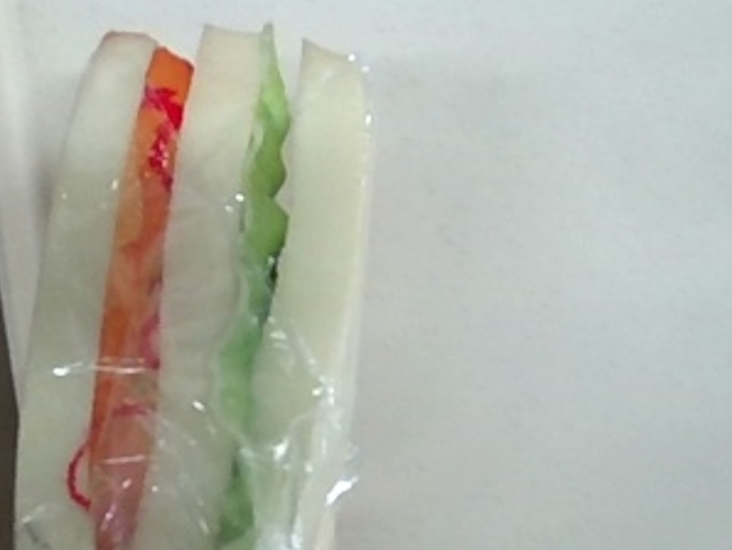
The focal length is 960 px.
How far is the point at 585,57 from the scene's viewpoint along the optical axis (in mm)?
231

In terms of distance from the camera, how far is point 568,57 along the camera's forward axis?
9.06 inches

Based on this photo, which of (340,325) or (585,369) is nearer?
(340,325)

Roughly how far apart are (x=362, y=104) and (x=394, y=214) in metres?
0.073

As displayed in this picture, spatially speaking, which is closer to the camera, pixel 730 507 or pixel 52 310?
pixel 52 310

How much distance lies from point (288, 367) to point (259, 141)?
3.7 centimetres

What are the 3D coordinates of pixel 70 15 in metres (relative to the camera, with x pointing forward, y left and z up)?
(0.212, 0.065, 0.057)

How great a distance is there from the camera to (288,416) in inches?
5.20

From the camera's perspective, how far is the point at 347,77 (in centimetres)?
16.2

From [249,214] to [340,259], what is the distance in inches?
0.59

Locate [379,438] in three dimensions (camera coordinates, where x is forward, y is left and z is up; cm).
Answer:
(24.1, -0.3, -4.2)

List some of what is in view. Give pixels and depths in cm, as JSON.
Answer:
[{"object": "sandwich", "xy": [192, 384], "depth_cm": 13.0}, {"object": "tray", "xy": [696, 209], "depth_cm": 24.2}]

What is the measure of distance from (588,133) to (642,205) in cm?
2.3

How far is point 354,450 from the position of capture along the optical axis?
0.788ft

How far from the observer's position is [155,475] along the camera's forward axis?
4.93 inches

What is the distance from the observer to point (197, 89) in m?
0.154

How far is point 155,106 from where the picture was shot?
15.3 cm

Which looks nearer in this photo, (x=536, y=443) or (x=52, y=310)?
(x=52, y=310)
